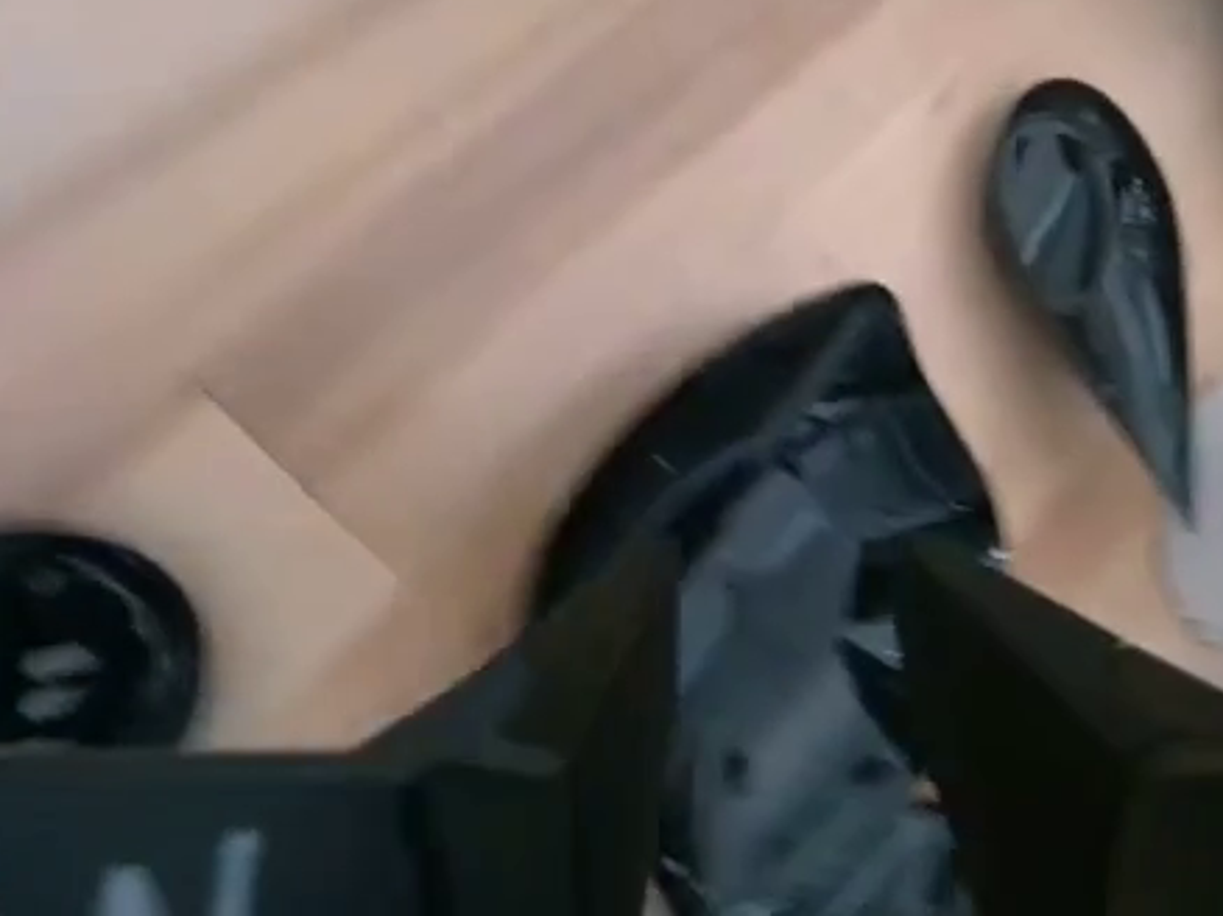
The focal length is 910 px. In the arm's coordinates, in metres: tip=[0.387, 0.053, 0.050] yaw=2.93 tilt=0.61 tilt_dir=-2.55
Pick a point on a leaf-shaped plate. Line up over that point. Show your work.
Leaf-shaped plate: at (788, 442)
Spot straight below the gripper: (694, 564)
Gap right in the image: about 0.014 m
Gap up in the image: about 0.018 m
Image right, in the arm's axes = (cos(yaw), sin(yaw)) = (cos(2.93), sin(2.93)) = (-0.978, 0.210)
Image up, in the arm's axes = (-sin(yaw), cos(yaw)) = (-0.210, -0.978)
Move = gap right * image right + gap up * image up = 0.014 * (-0.978, 0.210) + 0.018 * (-0.210, -0.978) = (-0.017, -0.015) m
New position = tip + move = (0.387, 0.053) + (-0.017, -0.015) = (0.370, 0.038) m
Length of the move = sqrt((-0.017)^2 + (-0.015)^2) = 0.023 m
Lined up before moving (within 0.02 m)? 0.023 >= 0.02, so no
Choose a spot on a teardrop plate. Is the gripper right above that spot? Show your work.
Teardrop plate: at (1095, 247)
Spot straight below the gripper: (694, 564)
Gap right in the image: about 0.099 m
Gap up in the image: about 0.062 m
Image right, in the arm's axes = (cos(yaw), sin(yaw)) = (cos(2.93), sin(2.93)) = (-0.978, 0.210)
Image up, in the arm's axes = (-sin(yaw), cos(yaw)) = (-0.210, -0.978)
Move = gap right * image right + gap up * image up = 0.099 * (-0.978, 0.210) + 0.062 * (-0.210, -0.978) = (-0.110, -0.040) m
New position = tip + move = (0.387, 0.053) + (-0.110, -0.040) = (0.277, 0.013) m
Length of the move = sqrt((-0.110)^2 + (-0.040)^2) = 0.117 m
Lined up (within 0.02 m)? 0.117 >= 0.02, so no
